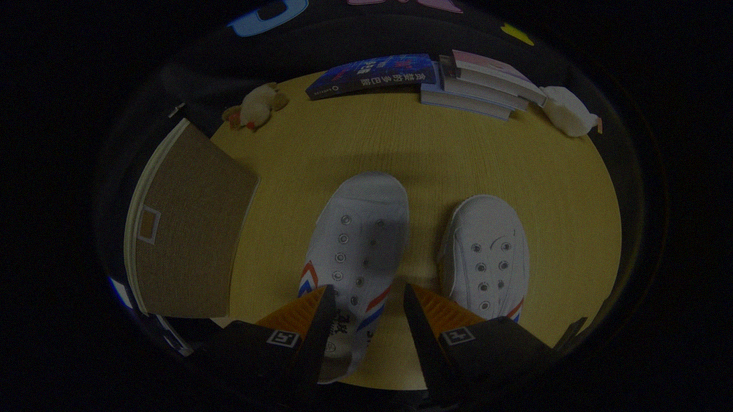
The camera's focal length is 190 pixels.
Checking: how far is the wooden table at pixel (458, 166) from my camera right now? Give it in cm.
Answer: 21
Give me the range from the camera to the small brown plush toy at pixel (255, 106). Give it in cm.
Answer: 30
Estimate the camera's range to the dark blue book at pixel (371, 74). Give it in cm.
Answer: 25
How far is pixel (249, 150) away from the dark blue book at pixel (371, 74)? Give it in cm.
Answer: 29
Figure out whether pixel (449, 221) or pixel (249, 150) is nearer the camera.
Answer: pixel (449, 221)
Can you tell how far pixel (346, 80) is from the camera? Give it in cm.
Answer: 27
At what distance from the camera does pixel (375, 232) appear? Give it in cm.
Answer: 16
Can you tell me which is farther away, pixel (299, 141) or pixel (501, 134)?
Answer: pixel (299, 141)
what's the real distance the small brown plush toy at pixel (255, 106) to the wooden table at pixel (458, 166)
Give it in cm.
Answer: 45
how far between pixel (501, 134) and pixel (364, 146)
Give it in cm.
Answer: 22
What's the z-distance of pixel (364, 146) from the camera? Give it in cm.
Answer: 25
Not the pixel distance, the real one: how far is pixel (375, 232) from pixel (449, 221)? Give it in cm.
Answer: 7
